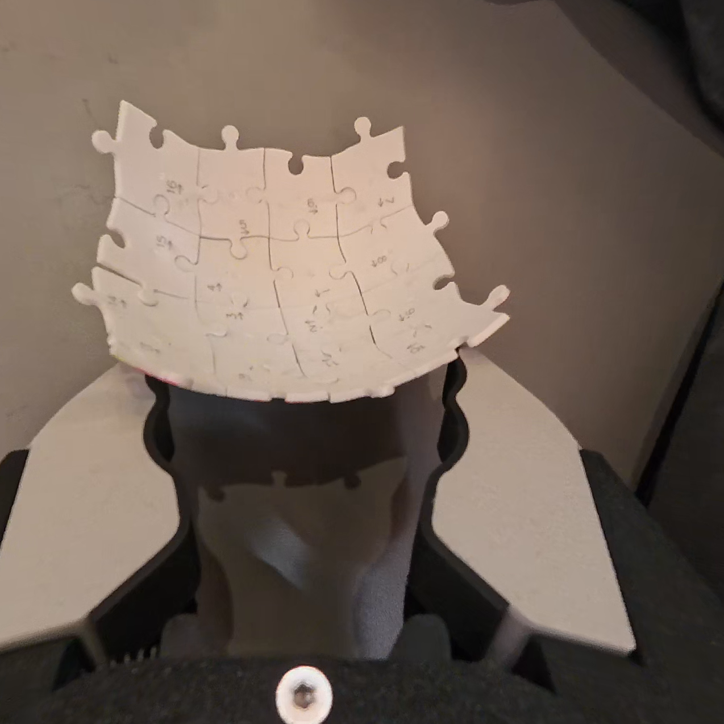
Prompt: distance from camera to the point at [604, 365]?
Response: 19.8 centimetres

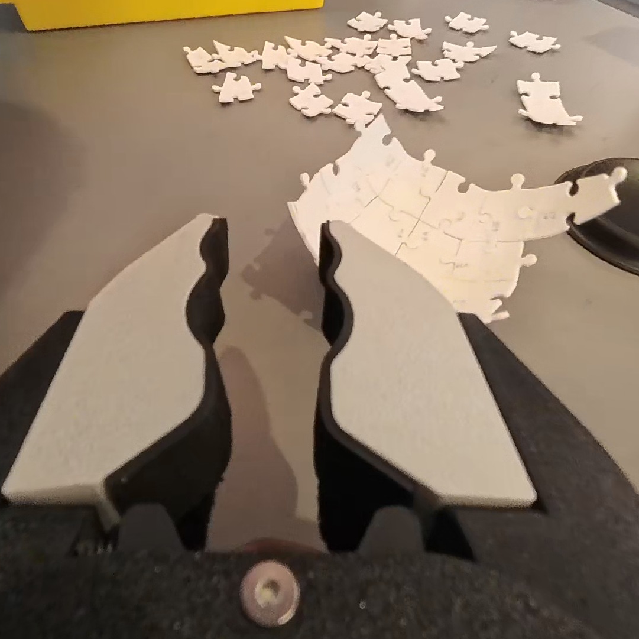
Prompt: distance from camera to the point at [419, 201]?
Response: 23.5 centimetres

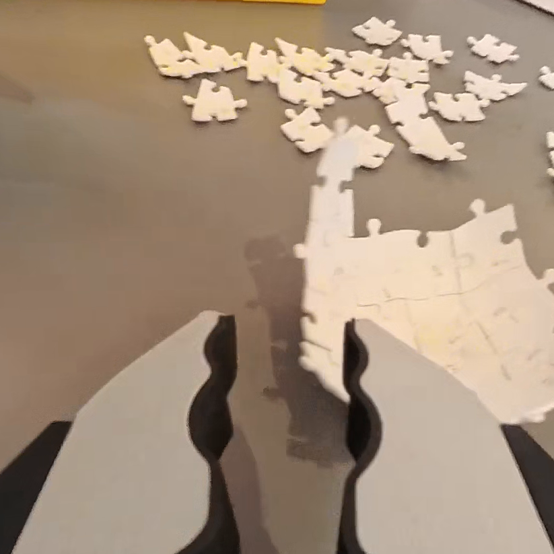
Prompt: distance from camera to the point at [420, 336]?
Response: 19.8 centimetres

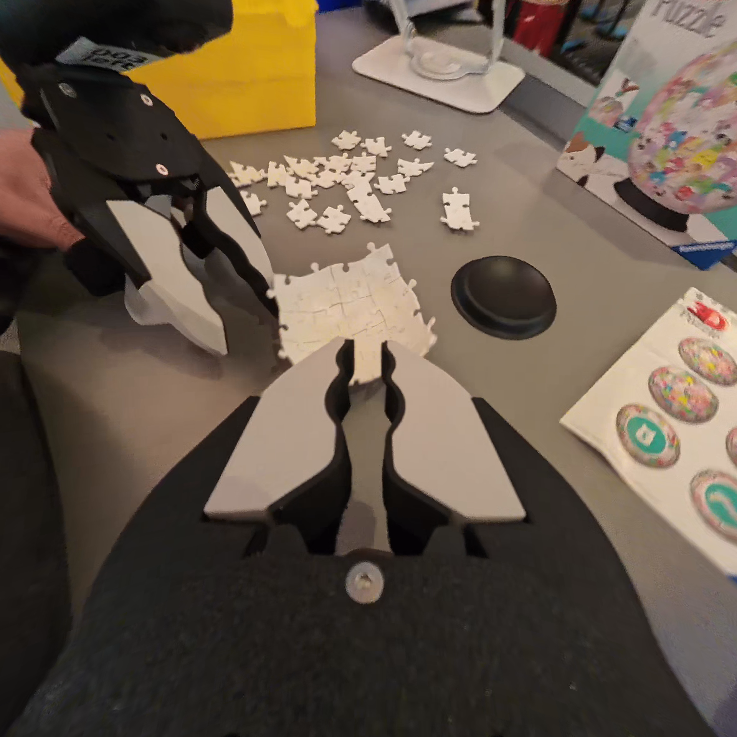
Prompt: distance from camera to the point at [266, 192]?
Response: 32.5 centimetres

